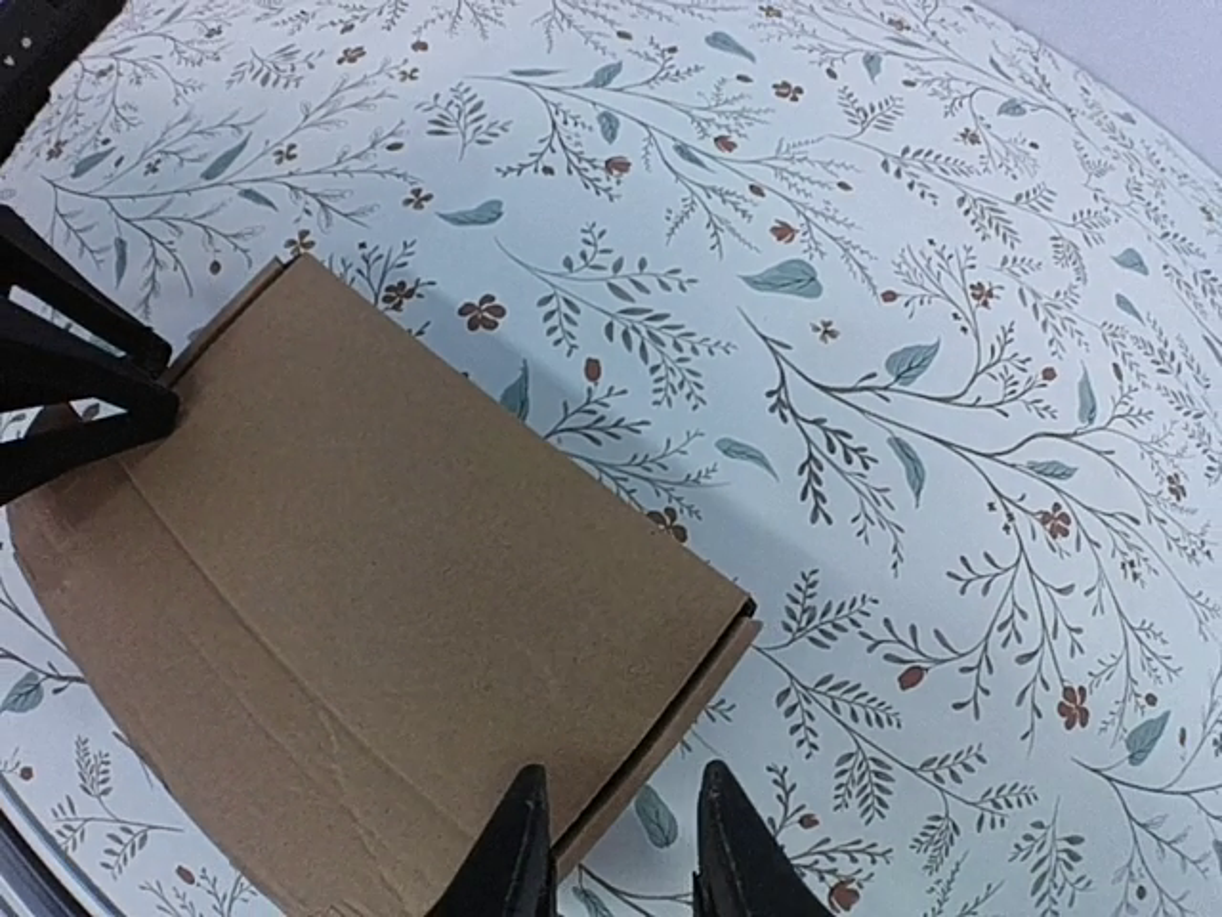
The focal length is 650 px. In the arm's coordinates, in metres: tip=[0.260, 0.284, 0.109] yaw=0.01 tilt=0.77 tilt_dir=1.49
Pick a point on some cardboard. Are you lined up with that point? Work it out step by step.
Cardboard: pixel (350, 602)
Where the gripper would land if lowered vertically: (600, 752)
Offset right in the image ≈ -0.063 m
Offset up in the image ≈ 0.036 m
Image right, in the arm's axes = (cos(yaw), sin(yaw)) = (cos(0.01), sin(0.01)) = (1.000, 0.010)
Image up, in the arm's axes = (-sin(yaw), cos(yaw)) = (-0.010, 1.000)
Move = offset right * image right + offset up * image up = -0.063 * (1.000, 0.010) + 0.036 * (-0.010, 1.000) = (-0.063, 0.035) m
Target = tip + move = (0.260, 0.284) + (-0.063, 0.035) = (0.197, 0.319) m
Distance to move = sqrt((-0.063)^2 + 0.035^2) = 0.072 m
Lined up (within 0.02 m)? 0.072 >= 0.02, so no
